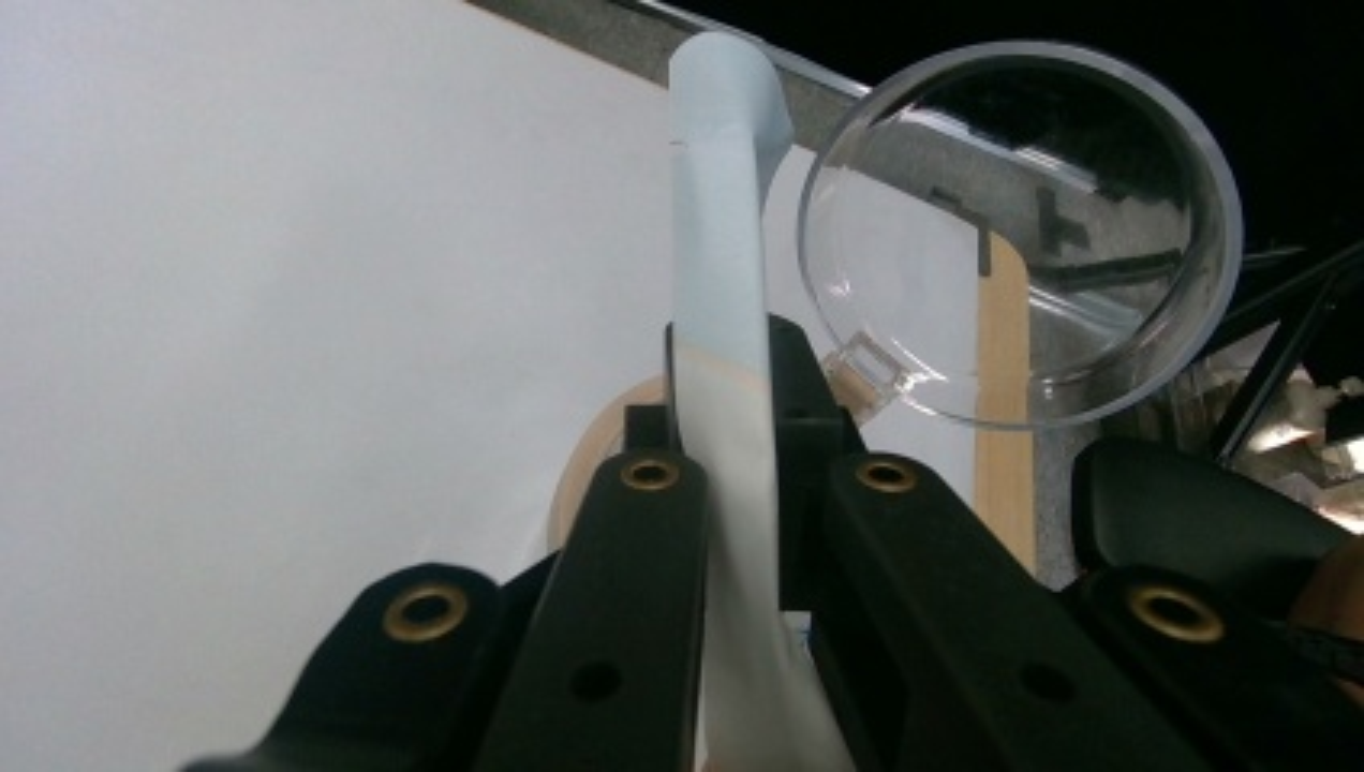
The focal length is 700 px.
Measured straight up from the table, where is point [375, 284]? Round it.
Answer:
0.00 m
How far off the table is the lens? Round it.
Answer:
0.23 m
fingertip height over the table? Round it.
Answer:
0.14 m
